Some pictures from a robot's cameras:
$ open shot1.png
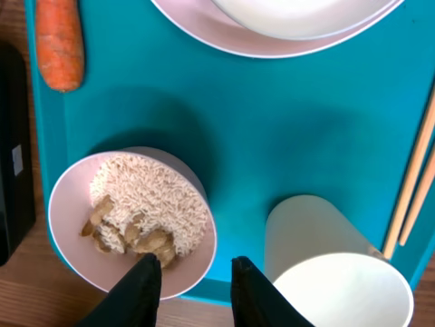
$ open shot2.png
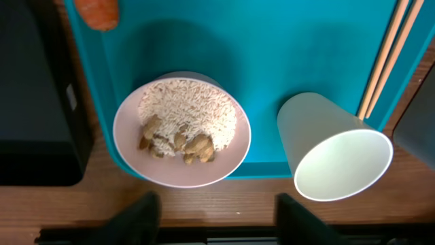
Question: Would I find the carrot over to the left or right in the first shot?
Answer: left

